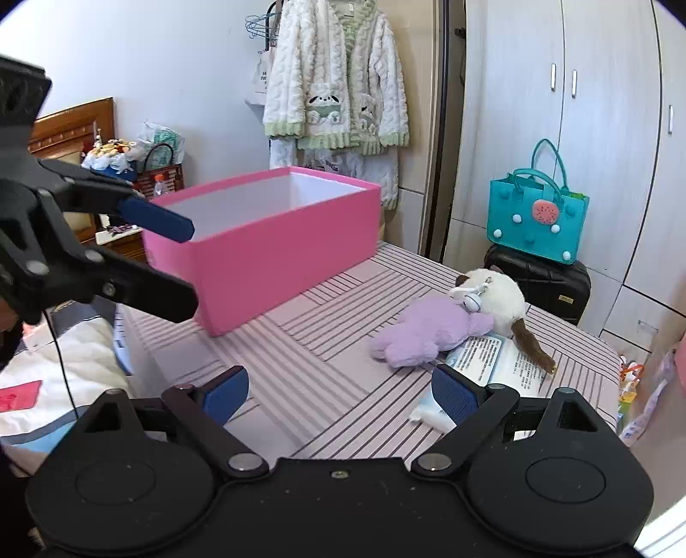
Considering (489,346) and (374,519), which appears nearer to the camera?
(374,519)

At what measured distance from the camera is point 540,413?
73mm

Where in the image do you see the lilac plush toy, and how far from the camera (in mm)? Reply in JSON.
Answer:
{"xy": [429, 329], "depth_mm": 293}

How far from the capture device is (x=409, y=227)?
1425 millimetres

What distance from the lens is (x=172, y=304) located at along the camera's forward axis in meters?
0.123

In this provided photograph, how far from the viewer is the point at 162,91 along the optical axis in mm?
1047

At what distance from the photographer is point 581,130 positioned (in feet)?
2.239

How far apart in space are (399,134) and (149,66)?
1146 millimetres

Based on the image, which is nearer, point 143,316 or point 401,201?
point 143,316

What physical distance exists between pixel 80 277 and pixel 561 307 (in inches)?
39.94

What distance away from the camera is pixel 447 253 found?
3.983 feet

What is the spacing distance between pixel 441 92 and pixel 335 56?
0.401m

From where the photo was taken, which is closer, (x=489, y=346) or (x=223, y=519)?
(x=223, y=519)

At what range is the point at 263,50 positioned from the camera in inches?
47.47

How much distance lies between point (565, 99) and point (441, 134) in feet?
1.516

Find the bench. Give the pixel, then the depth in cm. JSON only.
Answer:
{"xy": [300, 369], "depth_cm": 29.1}

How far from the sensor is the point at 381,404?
0.258 meters

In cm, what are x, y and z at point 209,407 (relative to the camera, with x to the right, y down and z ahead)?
(-4.0, 3.4, 9.0)

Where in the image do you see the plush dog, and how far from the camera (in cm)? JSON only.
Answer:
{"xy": [497, 296], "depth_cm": 29.7}

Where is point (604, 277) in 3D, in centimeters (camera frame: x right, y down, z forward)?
(90.7, -7.5, 81.6)
